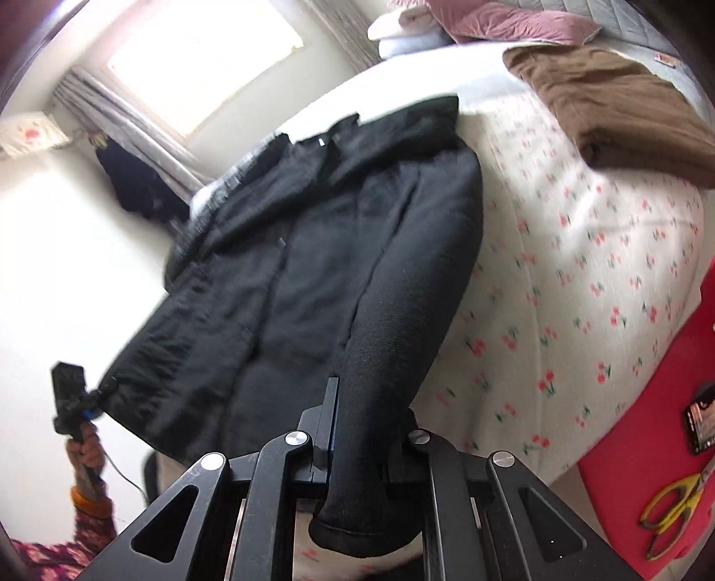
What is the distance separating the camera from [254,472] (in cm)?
6.3

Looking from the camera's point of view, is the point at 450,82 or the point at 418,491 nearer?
the point at 418,491

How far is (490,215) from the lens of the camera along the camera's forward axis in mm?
243

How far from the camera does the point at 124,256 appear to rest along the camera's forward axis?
1225mm

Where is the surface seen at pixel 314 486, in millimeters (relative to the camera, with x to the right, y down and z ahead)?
(-13, 50, 68)

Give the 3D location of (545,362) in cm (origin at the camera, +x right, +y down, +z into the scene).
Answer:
(12.6, 3.5, 15.6)

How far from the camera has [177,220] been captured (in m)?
1.792

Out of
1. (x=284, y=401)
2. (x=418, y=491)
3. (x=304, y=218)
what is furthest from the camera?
(x=304, y=218)

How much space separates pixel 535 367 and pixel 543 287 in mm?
65

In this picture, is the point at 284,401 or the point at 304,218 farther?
the point at 304,218

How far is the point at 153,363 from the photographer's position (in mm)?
319

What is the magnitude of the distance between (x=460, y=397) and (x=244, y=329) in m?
0.262

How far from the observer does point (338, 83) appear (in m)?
1.876

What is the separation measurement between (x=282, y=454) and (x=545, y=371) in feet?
0.553

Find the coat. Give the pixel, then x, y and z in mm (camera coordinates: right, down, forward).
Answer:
(321, 250), at (-48, -77, 337)

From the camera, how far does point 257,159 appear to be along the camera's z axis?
0.697m

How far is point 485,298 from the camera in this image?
0.204 metres

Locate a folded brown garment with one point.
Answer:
(620, 103)

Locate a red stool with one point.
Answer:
(661, 402)

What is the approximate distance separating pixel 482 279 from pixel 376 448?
182mm
